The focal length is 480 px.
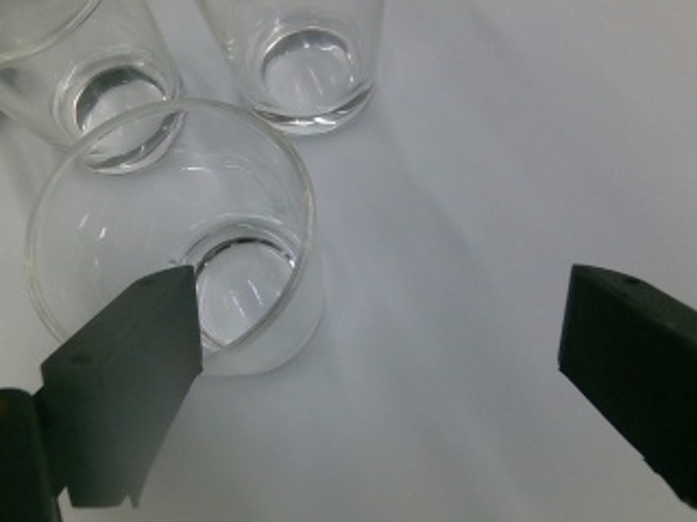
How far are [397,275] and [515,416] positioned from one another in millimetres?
70

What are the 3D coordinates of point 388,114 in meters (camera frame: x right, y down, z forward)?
(0.019, -0.068, 0.219)

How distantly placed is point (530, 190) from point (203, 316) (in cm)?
14.8

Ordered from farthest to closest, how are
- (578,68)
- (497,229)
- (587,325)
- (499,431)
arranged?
1. (578,68)
2. (497,229)
3. (499,431)
4. (587,325)

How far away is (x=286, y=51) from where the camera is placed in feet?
0.729

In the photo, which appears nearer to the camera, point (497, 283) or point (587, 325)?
point (587, 325)

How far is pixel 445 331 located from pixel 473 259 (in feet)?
0.107

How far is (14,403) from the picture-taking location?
2.41 inches

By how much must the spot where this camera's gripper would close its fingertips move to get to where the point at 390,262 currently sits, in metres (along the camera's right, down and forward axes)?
(0.012, -0.006, 0.086)

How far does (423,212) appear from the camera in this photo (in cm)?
20.4

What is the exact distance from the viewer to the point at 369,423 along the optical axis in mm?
180

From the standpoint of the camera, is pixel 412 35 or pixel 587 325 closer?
pixel 587 325

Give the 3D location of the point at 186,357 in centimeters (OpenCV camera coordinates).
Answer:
(-3.2, 1.9, 9.2)

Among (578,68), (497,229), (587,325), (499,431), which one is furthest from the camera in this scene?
(578,68)

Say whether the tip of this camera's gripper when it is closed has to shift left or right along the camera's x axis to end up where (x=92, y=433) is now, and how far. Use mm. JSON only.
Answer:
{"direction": "left", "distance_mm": 41}

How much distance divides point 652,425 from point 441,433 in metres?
0.111

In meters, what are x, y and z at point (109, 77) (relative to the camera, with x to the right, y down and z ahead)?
(-0.115, -0.089, 0.225)

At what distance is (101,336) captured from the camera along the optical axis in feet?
0.232

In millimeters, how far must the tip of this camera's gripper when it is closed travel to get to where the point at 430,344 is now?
84

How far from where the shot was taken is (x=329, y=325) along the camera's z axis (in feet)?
0.628

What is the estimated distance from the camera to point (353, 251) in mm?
200

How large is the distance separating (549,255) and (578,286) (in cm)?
11.2

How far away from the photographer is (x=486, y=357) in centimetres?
18.6

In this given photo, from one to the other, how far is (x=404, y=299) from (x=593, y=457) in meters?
0.090

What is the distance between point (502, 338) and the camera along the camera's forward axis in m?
0.188

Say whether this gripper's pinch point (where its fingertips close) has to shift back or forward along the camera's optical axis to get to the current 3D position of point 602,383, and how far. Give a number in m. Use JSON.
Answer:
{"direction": "back", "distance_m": 0.026}

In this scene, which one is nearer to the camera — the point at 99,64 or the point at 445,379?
the point at 445,379
